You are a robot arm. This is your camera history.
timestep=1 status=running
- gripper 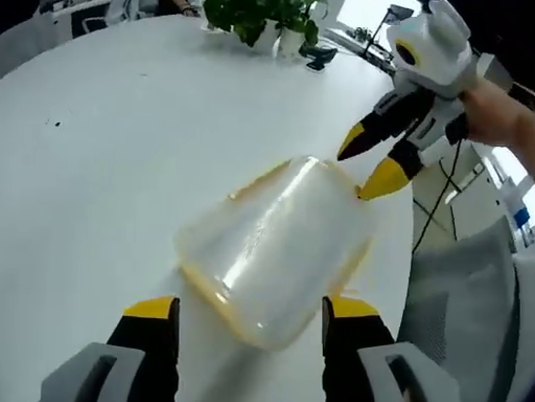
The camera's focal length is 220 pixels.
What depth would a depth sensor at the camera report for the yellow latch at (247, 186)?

10.3 inches

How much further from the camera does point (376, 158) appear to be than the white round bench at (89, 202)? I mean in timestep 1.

8.7 inches

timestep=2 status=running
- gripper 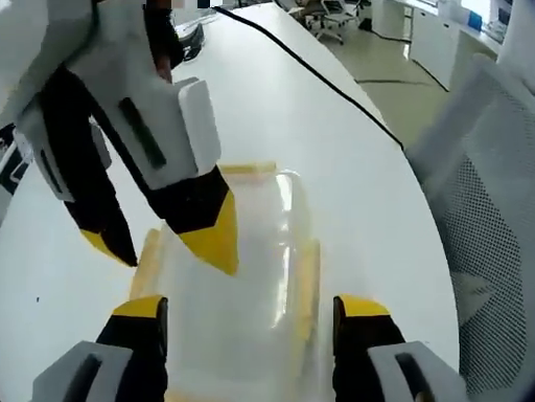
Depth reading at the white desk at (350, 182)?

9.0 inches

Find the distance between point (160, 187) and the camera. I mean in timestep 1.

8.9 inches

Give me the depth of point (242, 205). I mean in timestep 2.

9.4 inches

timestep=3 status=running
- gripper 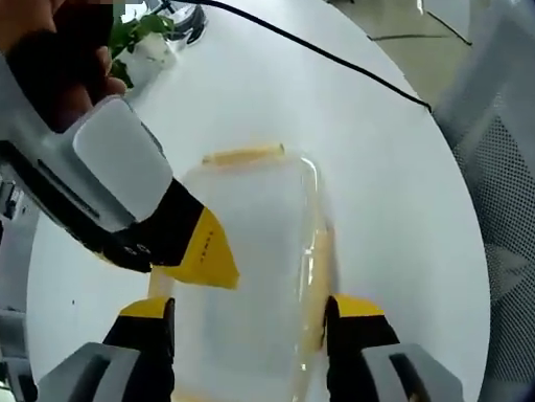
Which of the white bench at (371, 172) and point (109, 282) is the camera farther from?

Point (109, 282)

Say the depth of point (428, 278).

5.4 inches

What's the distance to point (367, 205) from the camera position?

7.1 inches

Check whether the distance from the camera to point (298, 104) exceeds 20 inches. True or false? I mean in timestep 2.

False

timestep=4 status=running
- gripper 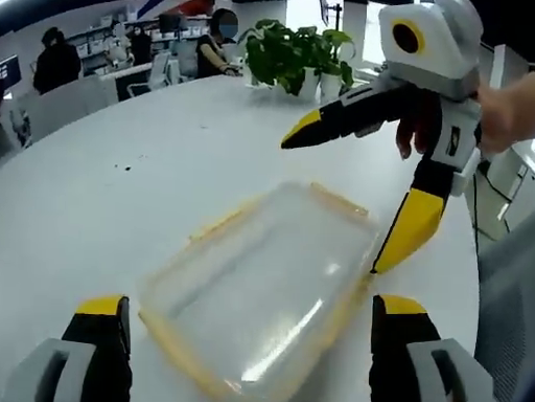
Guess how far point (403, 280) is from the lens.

7.9 inches

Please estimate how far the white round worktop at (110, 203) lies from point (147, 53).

127.5 inches

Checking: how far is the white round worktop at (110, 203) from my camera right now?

10.6 inches

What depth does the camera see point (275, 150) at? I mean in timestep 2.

10.8 inches

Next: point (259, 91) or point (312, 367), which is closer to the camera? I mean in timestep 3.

Point (312, 367)

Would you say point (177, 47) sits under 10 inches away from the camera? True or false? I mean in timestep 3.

False

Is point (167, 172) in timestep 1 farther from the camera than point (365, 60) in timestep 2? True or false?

False

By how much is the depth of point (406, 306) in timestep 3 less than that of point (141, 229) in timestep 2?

4.4 inches

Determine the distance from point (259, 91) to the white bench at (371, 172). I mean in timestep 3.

7.7 inches

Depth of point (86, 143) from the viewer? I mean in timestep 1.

8.7 inches

